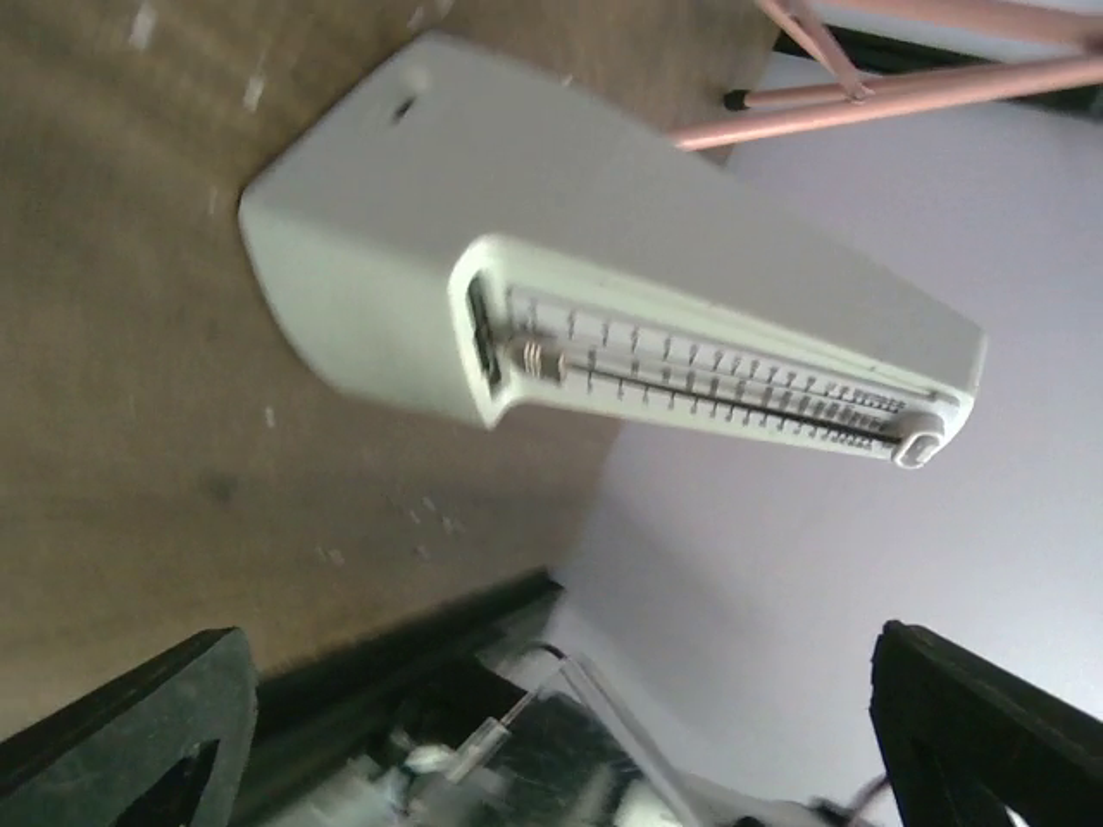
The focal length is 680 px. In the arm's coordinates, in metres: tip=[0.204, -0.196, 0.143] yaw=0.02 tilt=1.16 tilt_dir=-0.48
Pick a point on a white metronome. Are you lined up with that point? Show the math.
White metronome: pixel (476, 245)
Going straight down, the gripper lands: left of the picture
Error right in the picture ~ 0.093 m
Error up in the picture ~ -0.014 m
Picture right, in the arm's axes = (cos(yaw), sin(yaw)) = (cos(0.02), sin(0.02)) = (1.000, 0.020)
Picture up, in the arm's axes = (-sin(yaw), cos(yaw)) = (-0.020, 1.000)
Move = error right * picture right + error up * picture up = 0.093 * (1.000, 0.020) + (-0.014) * (-0.020, 1.000) = (0.093, -0.012) m
New position = tip + move = (0.204, -0.196) + (0.093, -0.012) = (0.297, -0.208) m
Length of the move = sqrt(0.093**2 + (-0.012)**2) = 0.094 m
Lined up (within 0.02 m)? 0.094 >= 0.02, so no
